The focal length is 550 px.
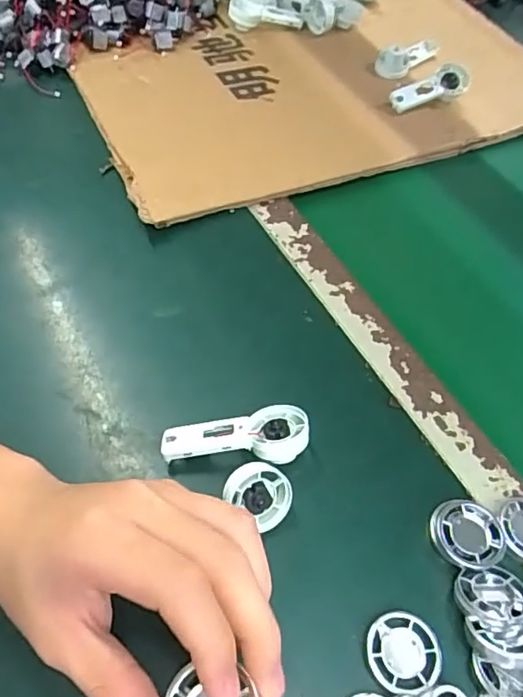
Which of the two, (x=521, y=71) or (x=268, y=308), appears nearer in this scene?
(x=268, y=308)

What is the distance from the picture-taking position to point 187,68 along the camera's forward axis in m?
0.64

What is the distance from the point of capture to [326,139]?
0.56 metres

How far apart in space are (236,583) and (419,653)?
0.489 feet

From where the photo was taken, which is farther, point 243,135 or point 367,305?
point 243,135

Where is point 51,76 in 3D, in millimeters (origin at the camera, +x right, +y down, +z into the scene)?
(-238, -308, 622)

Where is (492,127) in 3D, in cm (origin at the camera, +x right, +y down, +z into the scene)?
(25.6, -24.4, 60.8)

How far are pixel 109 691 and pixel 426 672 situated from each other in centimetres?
17.1

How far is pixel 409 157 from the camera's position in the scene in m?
0.57

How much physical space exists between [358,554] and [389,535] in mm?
24

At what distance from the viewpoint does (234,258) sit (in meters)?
0.47

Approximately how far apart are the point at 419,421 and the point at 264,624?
0.23 meters

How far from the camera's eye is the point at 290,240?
49.3cm

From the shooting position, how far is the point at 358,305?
45.5cm

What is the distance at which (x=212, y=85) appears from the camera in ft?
2.06

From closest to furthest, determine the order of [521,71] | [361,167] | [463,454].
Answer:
[463,454] < [361,167] < [521,71]

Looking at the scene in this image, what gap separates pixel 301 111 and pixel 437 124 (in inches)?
5.78

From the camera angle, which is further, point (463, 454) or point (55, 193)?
point (55, 193)

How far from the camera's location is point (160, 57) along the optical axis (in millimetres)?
643

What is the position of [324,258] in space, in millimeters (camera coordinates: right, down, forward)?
(55, -79, 480)

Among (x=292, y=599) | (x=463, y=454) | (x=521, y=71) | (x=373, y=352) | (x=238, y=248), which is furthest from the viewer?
(x=521, y=71)

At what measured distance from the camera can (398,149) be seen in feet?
1.84

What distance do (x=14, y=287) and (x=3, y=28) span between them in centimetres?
38.8
